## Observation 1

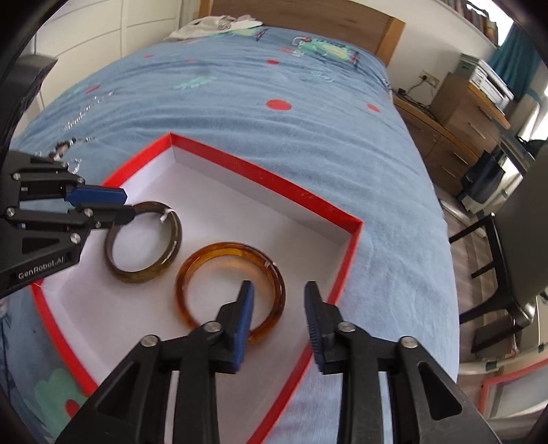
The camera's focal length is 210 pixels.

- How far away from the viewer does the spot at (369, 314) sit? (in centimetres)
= 14.9
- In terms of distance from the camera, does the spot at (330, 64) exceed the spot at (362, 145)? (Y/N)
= Y
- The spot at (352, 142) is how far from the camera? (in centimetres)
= 28.5
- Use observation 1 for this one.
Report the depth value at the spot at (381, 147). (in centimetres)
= 30.9
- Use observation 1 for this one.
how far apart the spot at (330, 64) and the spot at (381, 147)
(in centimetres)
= 76.7
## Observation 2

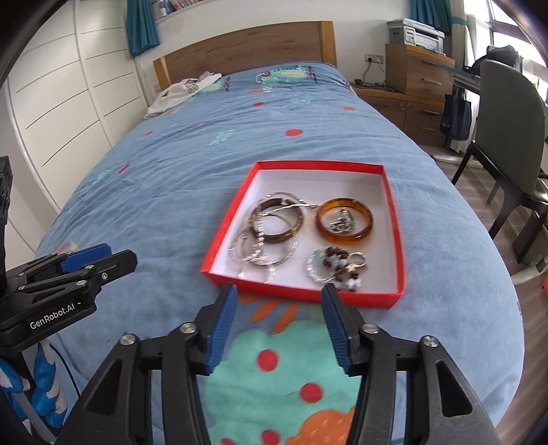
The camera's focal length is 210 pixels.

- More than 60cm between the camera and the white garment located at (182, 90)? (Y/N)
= Y
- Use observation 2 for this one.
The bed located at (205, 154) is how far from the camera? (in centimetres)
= 46.1
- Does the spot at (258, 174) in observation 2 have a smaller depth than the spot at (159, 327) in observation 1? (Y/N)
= N
